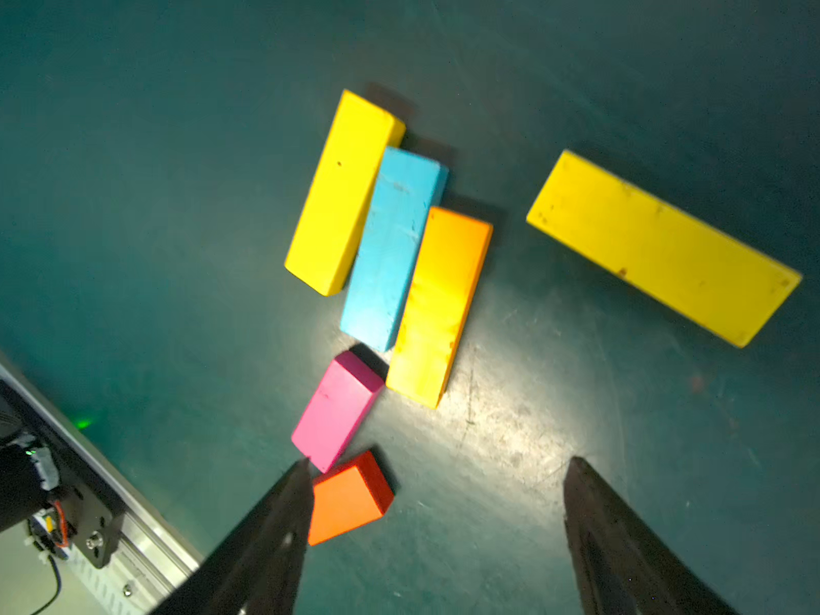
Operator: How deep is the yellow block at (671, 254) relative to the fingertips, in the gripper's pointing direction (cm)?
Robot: 6.0 centimetres more.
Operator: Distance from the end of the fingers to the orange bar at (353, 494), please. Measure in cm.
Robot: That's about 11.6 centimetres.
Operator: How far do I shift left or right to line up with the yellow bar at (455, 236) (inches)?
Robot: Should be 0.4 inches right.
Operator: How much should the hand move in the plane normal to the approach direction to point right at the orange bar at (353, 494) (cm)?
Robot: It's 4.3 centimetres left and 8.8 centimetres down in the gripper's frame.
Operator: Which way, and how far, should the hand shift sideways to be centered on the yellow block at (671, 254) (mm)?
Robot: For the yellow block at (671, 254): 90 millimetres right.
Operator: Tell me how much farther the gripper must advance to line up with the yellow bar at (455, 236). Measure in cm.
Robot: Close to 8.5 centimetres.
